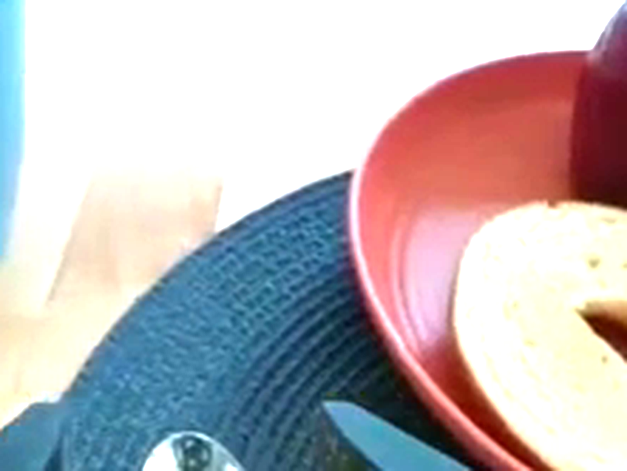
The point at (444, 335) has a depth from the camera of 0.275 metres.
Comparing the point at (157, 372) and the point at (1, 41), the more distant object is the point at (157, 372).
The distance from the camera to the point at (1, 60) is 0.229 metres.
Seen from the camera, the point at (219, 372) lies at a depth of 0.266 metres.
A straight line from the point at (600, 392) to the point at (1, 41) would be 0.177 metres long.
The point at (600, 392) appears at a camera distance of 0.254 metres.
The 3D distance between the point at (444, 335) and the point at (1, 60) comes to 0.145 metres.
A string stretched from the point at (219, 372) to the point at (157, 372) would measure 0.018 metres.
